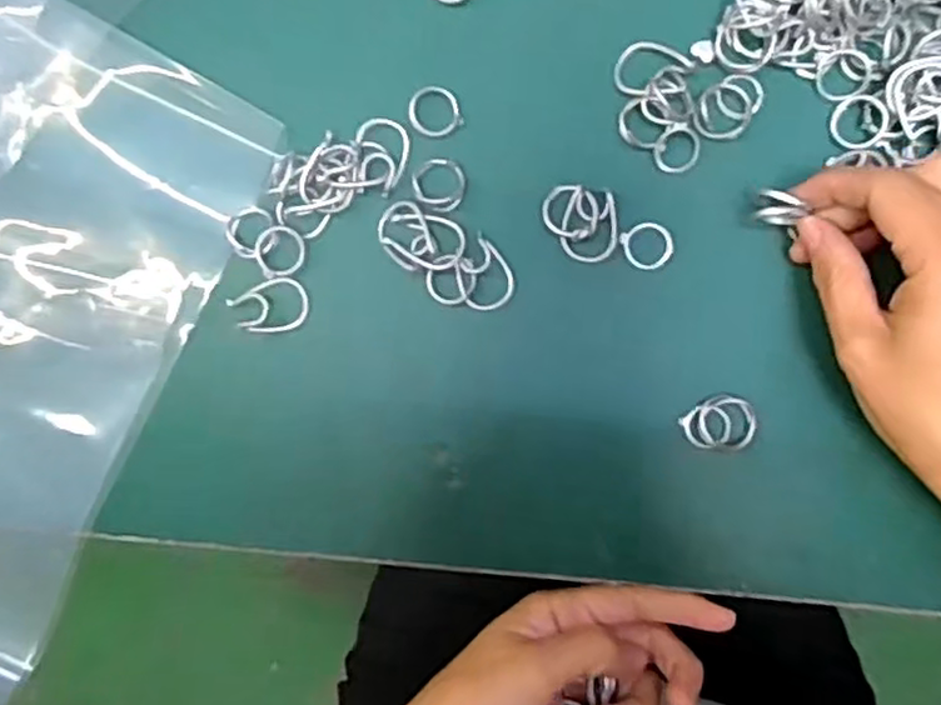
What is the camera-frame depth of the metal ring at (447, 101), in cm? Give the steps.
Edge pixels: (406, 114), (462, 114)
Physical size parallel to the image plane ≈ 2.3 cm
Apparent size = 462 - 406 = 56 px
Focal length ≈ 830 px
Distance = focal length · physical size / apparent size = 830 · 2.3 / 56 = 34.1 cm
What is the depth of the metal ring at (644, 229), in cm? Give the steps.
Edge pixels: (619, 244), (674, 244)
Physical size parallel to the image plane ≈ 2.2 cm
Apparent size = 674 - 619 = 55 px
Distance = focal length · physical size / apparent size = 830 · 2.2 / 55 = 33.2 cm
